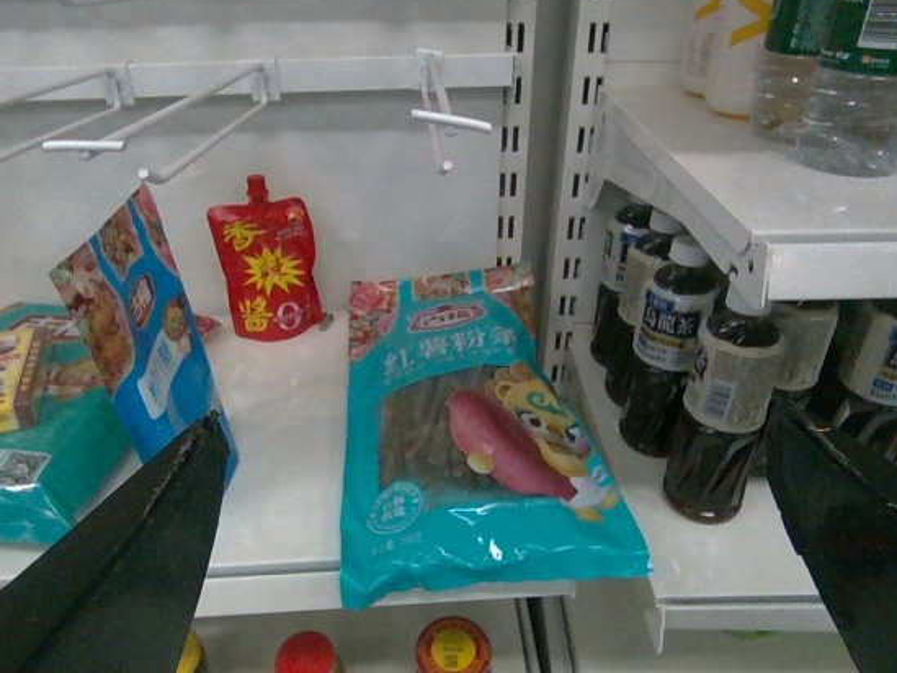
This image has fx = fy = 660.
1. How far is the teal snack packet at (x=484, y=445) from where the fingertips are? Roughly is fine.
I'd put it at 39 cm.
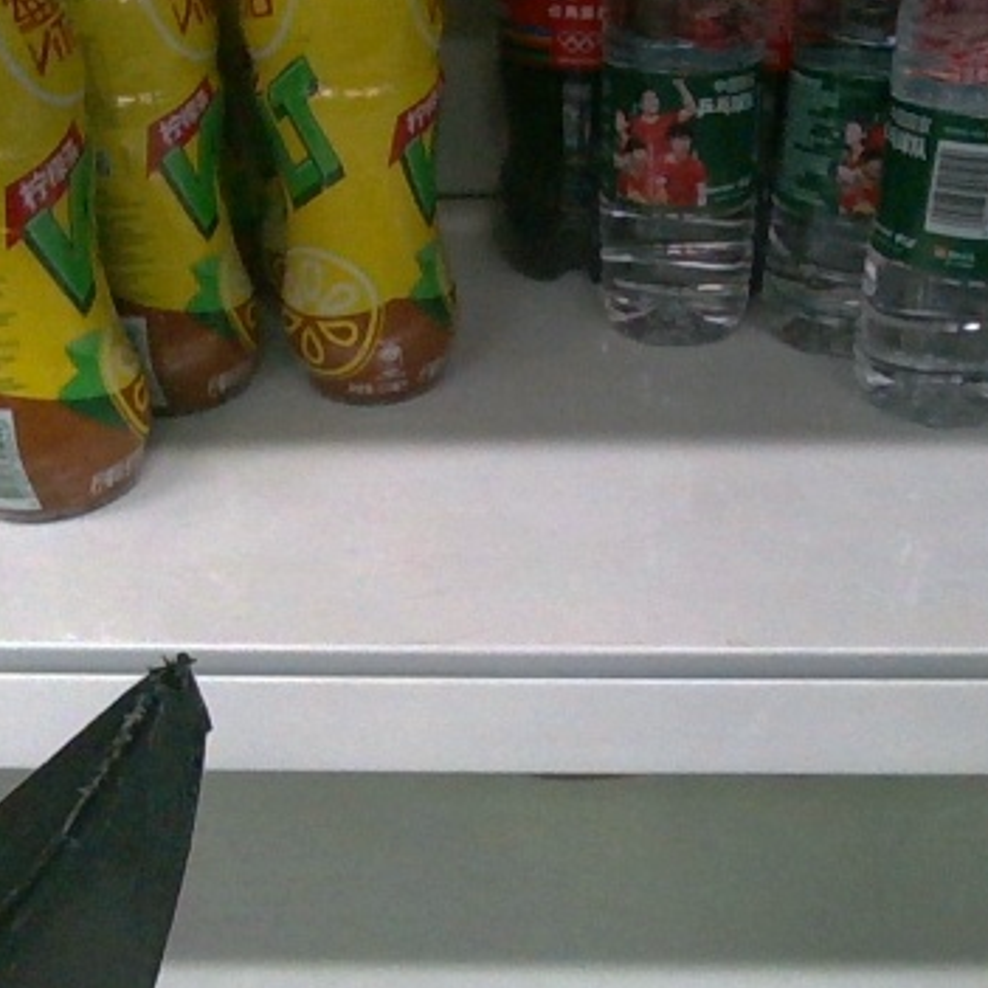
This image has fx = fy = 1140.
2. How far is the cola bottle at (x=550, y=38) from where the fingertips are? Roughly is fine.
I'd put it at 42 cm.
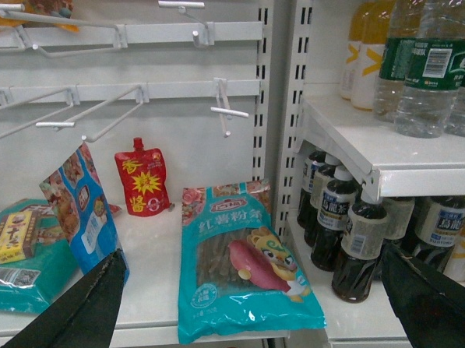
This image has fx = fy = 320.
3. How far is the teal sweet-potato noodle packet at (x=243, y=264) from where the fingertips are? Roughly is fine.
I'd put it at 40 cm.
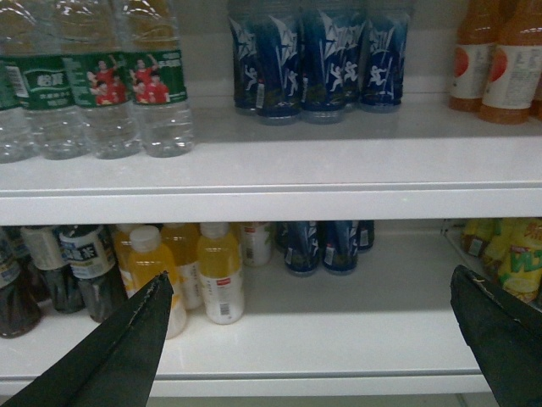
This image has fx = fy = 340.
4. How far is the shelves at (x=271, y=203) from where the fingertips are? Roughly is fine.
I'd put it at 24 cm.
